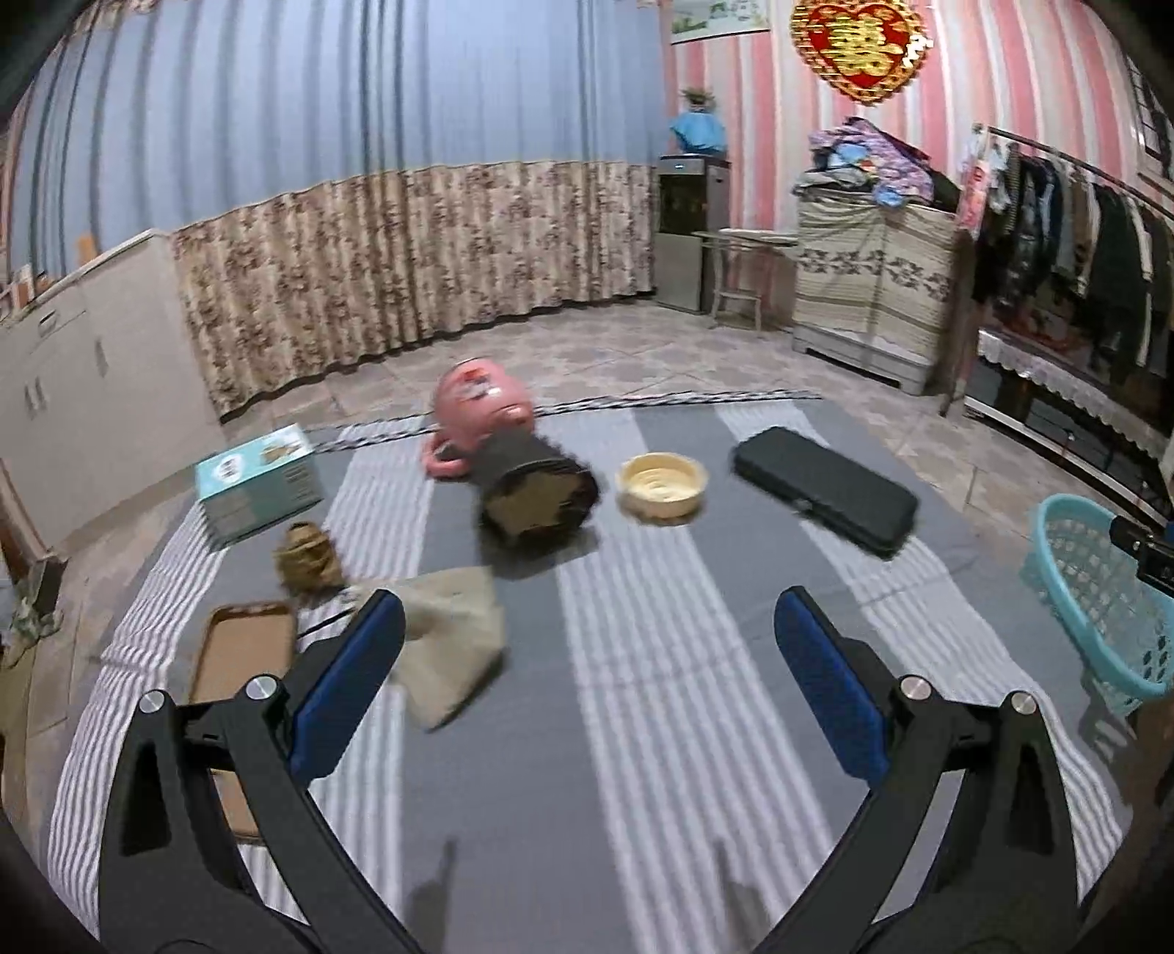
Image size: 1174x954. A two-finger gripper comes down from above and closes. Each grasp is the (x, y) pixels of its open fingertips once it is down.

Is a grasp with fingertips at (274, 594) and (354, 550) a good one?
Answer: Yes

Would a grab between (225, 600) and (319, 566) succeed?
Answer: No

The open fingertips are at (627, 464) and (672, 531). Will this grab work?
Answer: Yes

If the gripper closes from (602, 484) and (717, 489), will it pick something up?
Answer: Yes

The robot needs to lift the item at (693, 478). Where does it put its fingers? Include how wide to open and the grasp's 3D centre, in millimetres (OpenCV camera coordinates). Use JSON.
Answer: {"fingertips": [[604, 487], [716, 497]], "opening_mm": 84, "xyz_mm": [54, 19, 330]}

